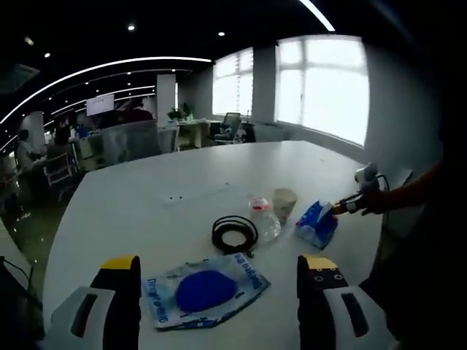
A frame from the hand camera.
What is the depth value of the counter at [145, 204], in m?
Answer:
Approx. 0.485 metres.
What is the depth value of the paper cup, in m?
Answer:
Approx. 0.402 metres.
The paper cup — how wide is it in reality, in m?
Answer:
Approx. 0.062 metres.
